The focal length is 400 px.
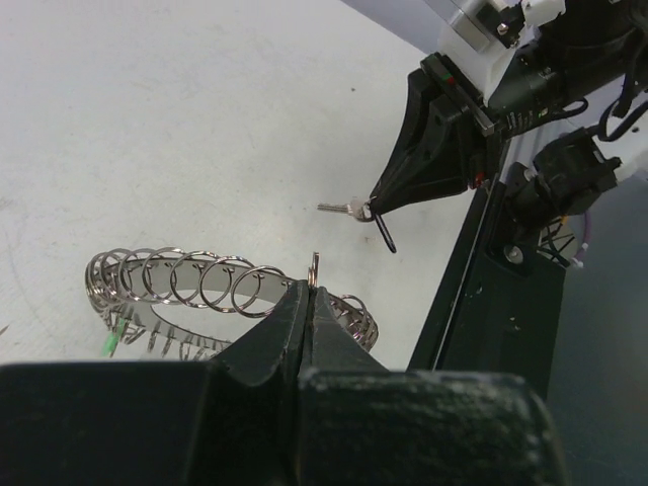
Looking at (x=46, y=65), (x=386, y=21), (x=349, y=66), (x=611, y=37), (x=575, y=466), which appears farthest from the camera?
(x=386, y=21)

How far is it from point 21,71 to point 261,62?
0.300m

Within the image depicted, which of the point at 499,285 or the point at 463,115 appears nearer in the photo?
the point at 463,115

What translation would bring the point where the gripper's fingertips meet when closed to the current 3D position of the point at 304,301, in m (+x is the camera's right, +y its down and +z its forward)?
(0.000, -0.001, -0.026)

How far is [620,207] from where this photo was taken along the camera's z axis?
0.675 meters

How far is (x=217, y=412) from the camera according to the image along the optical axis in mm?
39

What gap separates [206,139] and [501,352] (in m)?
0.447

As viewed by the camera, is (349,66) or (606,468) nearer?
(606,468)

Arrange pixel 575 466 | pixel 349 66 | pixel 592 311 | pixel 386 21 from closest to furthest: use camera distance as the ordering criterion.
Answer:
1. pixel 575 466
2. pixel 592 311
3. pixel 349 66
4. pixel 386 21

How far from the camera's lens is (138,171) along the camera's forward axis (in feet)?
1.476

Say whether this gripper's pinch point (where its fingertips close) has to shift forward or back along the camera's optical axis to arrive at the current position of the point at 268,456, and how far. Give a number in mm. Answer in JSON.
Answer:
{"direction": "back", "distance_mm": 87}

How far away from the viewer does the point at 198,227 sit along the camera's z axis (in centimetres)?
44.1

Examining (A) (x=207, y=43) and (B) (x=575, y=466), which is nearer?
(B) (x=575, y=466)

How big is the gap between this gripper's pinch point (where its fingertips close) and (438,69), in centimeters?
19.8

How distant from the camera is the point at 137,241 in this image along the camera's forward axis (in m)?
0.414

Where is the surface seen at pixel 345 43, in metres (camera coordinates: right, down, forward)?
(0.040, -0.344, 0.666)

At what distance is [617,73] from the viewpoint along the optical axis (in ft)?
0.882

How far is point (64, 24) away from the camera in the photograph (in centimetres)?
51.4

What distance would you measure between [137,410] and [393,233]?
1.627ft

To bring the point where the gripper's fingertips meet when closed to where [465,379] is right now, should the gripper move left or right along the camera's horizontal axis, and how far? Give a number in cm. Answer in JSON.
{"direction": "right", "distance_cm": 1.7}

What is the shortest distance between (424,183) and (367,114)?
0.314 meters

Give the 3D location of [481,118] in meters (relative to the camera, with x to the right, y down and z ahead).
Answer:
(0.106, -0.085, 0.262)

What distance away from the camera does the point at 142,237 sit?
417 mm

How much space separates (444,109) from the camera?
26.3 cm

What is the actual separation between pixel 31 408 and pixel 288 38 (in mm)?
691

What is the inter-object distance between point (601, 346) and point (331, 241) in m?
0.392

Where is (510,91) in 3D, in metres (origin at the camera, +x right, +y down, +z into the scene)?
(0.130, -0.107, 0.271)
